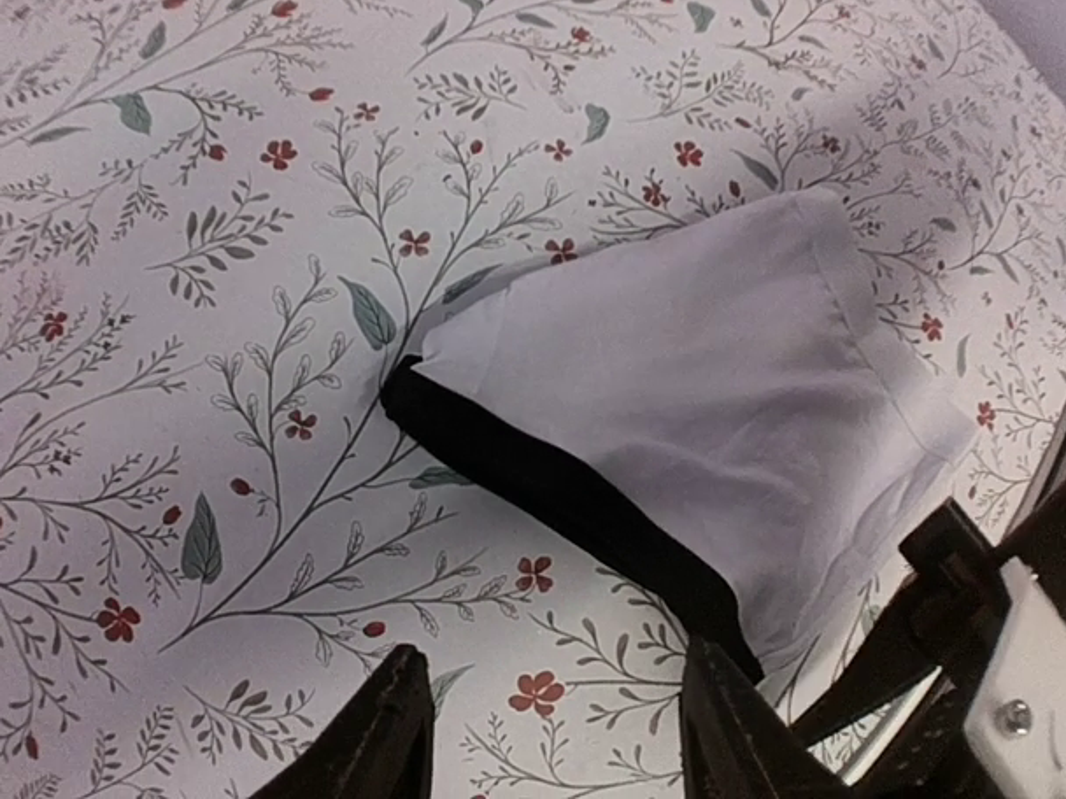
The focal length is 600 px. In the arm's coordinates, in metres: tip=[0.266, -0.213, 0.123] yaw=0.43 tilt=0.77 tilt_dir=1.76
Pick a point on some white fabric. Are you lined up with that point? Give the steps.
White fabric: at (710, 361)
Where the gripper would land if it went straight down: (483, 606)
Offset right in the picture ≈ 0.090 m
Offset up in the picture ≈ 0.095 m
Picture right, in the arm's axes = (cos(yaw), sin(yaw)) = (cos(0.43), sin(0.43)) = (0.909, 0.417)
Picture up, in the arm's axes = (-sin(yaw), cos(yaw)) = (-0.417, 0.909)
Move = offset right * picture right + offset up * picture up = 0.090 * (0.909, 0.417) + 0.095 * (-0.417, 0.909) = (0.042, 0.124) m
New position = tip + move = (0.266, -0.213) + (0.042, 0.124) = (0.308, -0.089) m
Distance to move = sqrt(0.042^2 + 0.124^2) = 0.131 m
Lined up (within 0.02 m)? 0.131 >= 0.02, so no
